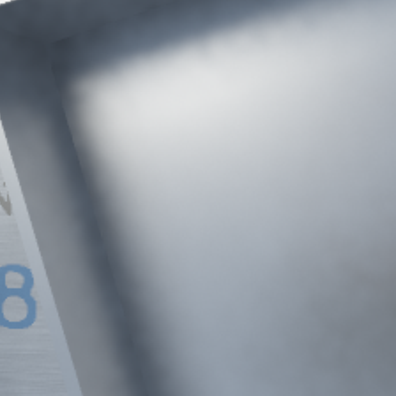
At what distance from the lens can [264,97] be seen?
219 mm

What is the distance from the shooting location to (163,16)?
0.23 m

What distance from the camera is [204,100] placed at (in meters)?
0.22

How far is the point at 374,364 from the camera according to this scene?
21.2 cm

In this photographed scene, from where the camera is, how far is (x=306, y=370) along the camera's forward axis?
0.712 ft

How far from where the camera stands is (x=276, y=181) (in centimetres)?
21.8

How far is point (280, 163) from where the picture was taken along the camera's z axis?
8.57 inches

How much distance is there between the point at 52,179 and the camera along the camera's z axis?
212mm
